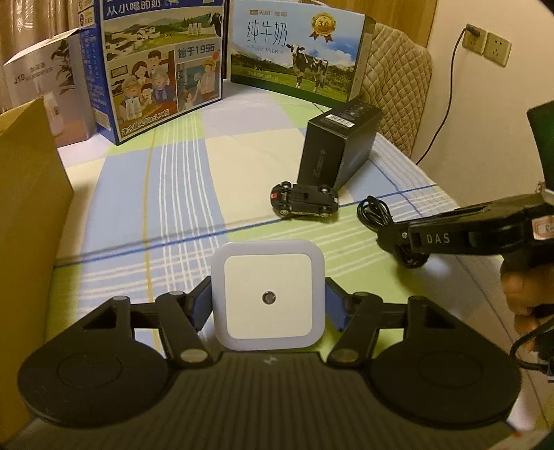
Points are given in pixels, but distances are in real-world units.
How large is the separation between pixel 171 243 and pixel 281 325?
0.133 metres

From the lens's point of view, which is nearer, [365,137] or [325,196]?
[325,196]

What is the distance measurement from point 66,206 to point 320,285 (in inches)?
10.90

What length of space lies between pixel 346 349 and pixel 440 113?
0.929 meters

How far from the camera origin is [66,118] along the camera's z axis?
287 mm

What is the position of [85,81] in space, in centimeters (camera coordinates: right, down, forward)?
(-28.6, -21.2, 27.8)

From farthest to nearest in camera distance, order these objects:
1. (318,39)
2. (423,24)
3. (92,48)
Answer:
(423,24), (318,39), (92,48)

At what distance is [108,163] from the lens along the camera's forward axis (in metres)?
0.290

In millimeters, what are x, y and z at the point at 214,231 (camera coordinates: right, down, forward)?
(-51, 12, 232)

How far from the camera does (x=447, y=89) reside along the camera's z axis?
0.625 metres

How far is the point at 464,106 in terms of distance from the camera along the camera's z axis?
1.939ft

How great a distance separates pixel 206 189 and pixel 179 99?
20.7 centimetres

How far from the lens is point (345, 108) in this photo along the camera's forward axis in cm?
27.1

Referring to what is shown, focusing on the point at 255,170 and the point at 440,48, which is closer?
the point at 255,170

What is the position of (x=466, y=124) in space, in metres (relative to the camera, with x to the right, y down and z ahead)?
(0.626, -0.301, 0.605)

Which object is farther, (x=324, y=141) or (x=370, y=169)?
(x=370, y=169)

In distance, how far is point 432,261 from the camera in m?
0.227

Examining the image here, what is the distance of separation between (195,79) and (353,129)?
0.949ft

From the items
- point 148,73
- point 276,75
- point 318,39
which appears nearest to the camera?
point 148,73

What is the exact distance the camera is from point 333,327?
6.71 inches

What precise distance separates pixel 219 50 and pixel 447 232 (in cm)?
43.3

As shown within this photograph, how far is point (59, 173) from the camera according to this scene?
0.207 meters

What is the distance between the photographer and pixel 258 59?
1.530 ft
